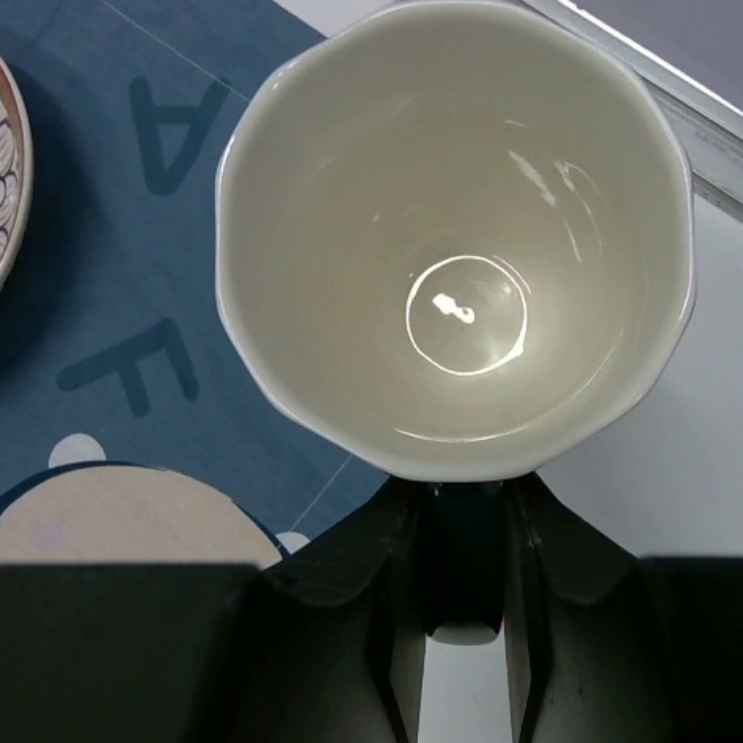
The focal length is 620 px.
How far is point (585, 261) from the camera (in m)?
0.13
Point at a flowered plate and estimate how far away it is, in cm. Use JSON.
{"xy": [0, 148], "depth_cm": 26.5}
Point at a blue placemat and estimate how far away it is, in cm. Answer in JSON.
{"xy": [101, 341], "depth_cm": 26.2}
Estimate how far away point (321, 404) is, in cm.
10.7
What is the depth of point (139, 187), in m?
0.28
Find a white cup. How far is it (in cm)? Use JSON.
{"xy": [454, 197], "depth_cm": 13.2}
